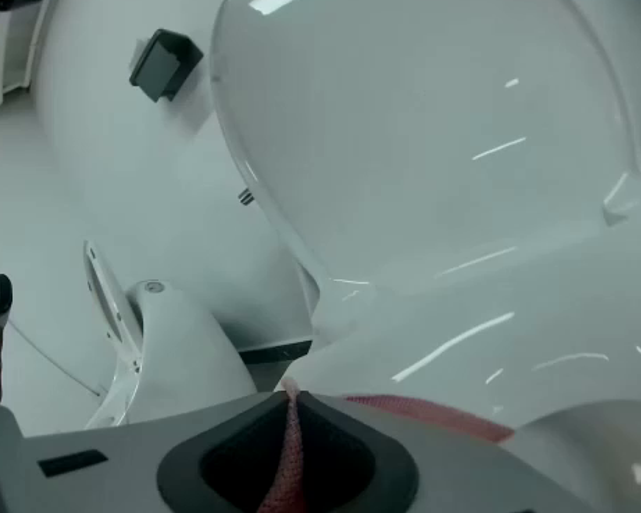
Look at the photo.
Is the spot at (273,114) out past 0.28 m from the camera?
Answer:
No.
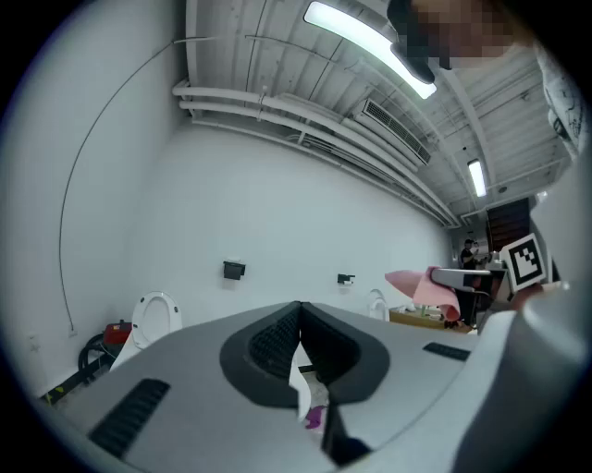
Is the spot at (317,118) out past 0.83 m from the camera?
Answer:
Yes.
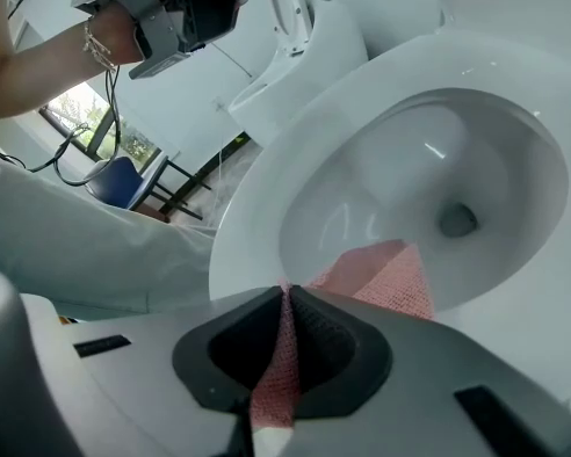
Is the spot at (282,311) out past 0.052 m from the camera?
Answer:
Yes.
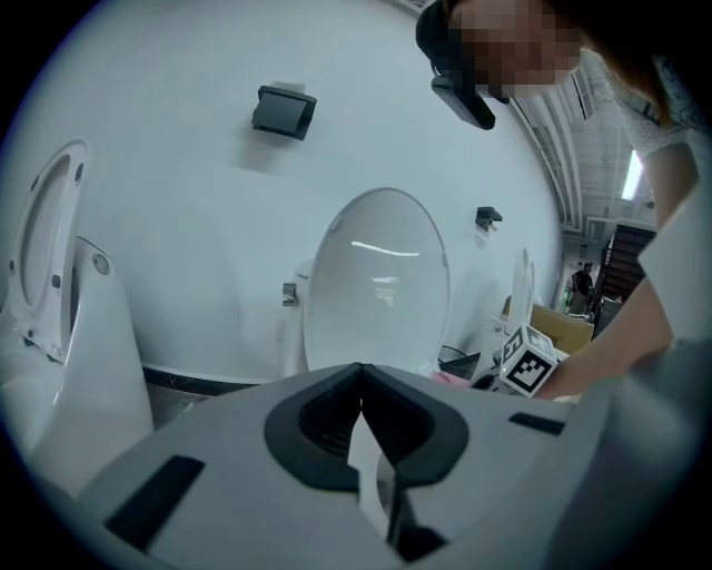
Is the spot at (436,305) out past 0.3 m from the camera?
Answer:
Yes.
